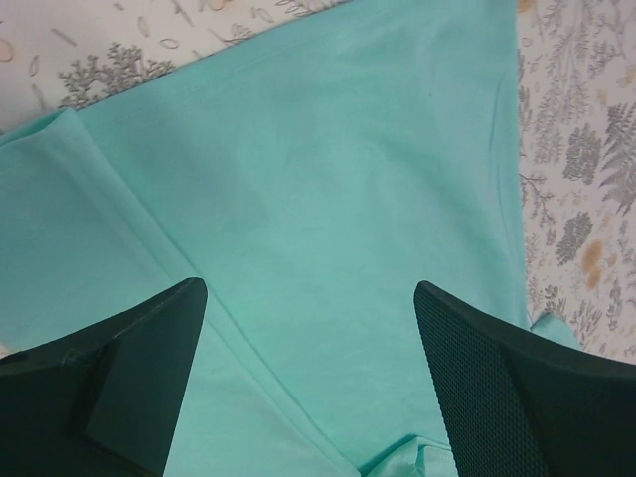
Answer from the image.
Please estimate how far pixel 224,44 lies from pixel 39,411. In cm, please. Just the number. 17.7
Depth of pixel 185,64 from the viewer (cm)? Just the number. 18.3
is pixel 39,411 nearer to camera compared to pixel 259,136 Yep.
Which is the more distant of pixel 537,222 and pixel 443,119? pixel 537,222
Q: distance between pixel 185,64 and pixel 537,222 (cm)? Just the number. 33.8
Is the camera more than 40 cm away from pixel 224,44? Nope.
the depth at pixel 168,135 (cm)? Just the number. 18.9
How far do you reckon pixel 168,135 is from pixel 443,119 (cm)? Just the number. 18.4
